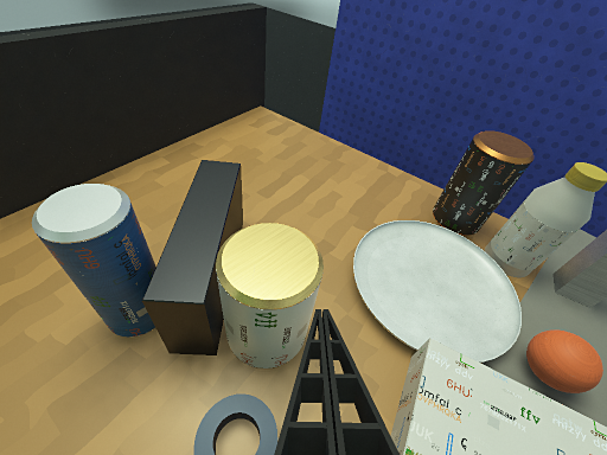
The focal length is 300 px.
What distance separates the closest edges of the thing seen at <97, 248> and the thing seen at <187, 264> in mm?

About 12mm

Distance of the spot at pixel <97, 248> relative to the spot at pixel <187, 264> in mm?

About 57mm

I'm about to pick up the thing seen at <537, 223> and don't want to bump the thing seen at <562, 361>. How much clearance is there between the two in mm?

About 87mm

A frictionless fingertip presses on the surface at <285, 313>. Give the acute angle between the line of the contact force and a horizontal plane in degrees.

About 1 deg

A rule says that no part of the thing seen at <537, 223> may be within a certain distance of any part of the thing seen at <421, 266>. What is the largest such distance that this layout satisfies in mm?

About 9mm

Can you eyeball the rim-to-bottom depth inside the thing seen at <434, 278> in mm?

About 11mm

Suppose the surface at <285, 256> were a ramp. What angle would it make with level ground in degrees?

About 0 deg

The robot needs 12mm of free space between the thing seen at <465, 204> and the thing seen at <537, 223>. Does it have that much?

Yes

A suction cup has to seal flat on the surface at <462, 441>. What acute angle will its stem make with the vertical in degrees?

About 0 deg

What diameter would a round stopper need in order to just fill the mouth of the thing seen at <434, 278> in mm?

About 179mm

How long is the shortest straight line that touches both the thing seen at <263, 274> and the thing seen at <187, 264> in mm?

About 4mm

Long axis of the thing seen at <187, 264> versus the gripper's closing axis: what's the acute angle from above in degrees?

About 89 deg

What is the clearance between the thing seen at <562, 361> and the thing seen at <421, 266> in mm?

About 9mm

